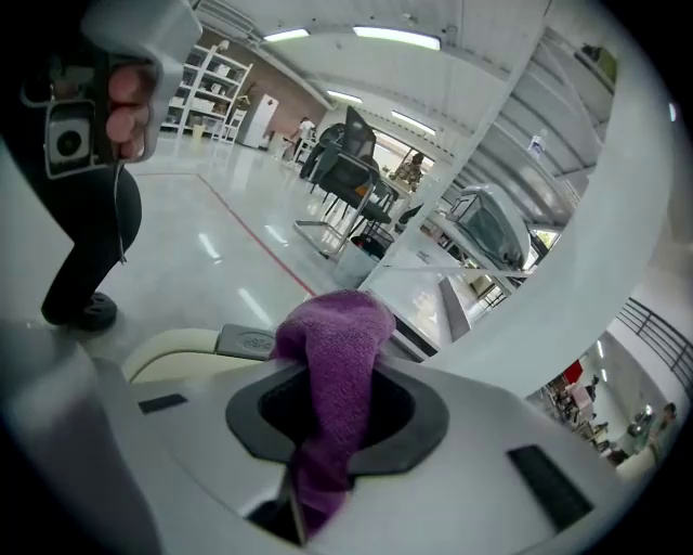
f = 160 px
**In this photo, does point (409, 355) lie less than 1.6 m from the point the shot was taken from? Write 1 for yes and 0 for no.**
1

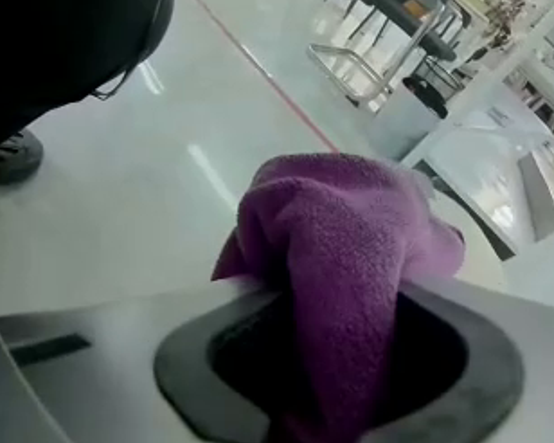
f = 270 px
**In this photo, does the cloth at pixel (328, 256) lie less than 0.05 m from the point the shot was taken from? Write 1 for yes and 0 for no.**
0

